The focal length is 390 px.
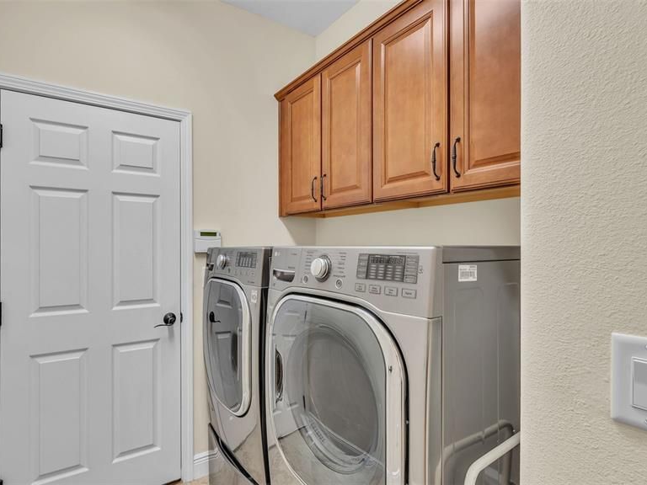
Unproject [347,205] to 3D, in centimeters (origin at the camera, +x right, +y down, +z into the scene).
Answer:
(12, -19, 204)

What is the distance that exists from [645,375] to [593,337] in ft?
0.21

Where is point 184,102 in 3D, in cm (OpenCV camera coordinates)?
(-80, -80, 217)

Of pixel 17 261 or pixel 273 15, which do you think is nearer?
pixel 17 261

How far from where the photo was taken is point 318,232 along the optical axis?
2.75 m

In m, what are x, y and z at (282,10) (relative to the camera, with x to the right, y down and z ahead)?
(-0.26, -1.43, 2.40)

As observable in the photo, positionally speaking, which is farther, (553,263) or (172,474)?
(172,474)

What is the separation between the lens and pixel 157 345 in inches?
81.1

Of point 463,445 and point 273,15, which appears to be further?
point 273,15

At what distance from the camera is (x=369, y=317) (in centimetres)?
109

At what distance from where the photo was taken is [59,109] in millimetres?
1779

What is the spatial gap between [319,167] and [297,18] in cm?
107

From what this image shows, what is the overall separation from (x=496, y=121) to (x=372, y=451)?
113 centimetres

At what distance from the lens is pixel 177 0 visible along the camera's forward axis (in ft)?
7.01

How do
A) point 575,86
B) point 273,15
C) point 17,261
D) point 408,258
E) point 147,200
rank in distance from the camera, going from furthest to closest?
point 273,15 > point 147,200 > point 17,261 > point 408,258 > point 575,86

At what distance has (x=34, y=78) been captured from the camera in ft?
5.62

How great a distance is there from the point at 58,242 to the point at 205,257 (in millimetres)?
735

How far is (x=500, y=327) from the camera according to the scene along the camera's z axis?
3.84 feet

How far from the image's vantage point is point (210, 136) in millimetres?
2260

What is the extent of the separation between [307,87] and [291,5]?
54cm

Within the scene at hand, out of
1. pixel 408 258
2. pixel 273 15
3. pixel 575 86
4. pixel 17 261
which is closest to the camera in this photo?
pixel 575 86

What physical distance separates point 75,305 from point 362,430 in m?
1.50

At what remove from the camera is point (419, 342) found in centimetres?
97
